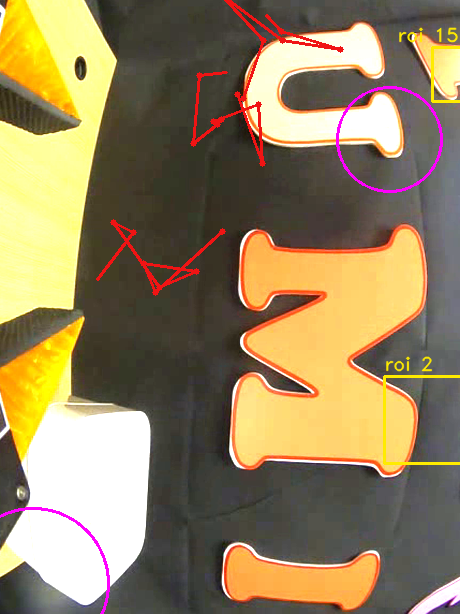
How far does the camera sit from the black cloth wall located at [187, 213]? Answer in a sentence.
The black cloth wall located at [187, 213] lies at roughly 536 millimetres from the camera.
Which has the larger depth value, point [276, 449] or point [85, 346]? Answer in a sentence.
Depth comparison of point [276, 449] and point [85, 346]: the farther is point [85, 346].
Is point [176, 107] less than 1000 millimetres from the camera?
Yes
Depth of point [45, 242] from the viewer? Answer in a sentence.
Point [45, 242] lies at roughly 528 millimetres from the camera.
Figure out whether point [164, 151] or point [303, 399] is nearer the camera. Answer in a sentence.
Comparing how far point [303, 399] and point [164, 151] are from the camera, the nearer is point [303, 399].
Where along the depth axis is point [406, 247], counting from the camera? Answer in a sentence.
Looking through the camera, point [406, 247] is about 407 millimetres away.
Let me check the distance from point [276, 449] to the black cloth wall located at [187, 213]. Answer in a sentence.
The actual distance between point [276, 449] and the black cloth wall located at [187, 213] is close to 393 millimetres.
